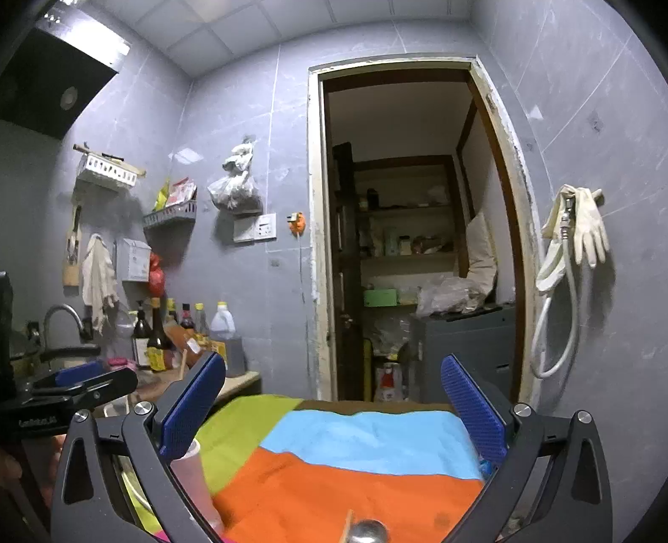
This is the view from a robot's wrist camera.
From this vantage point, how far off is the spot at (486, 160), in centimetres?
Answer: Approximately 123.0 centimetres.
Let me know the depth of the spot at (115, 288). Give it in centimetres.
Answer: That's 72.4 centimetres.
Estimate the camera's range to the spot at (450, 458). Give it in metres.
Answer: Roughly 0.287 metres from the viewpoint.
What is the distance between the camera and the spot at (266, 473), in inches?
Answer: About 11.2 inches from the camera.
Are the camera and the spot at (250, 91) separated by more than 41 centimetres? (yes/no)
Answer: Yes
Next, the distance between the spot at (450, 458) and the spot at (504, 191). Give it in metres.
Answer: About 0.894 metres, straight-line.
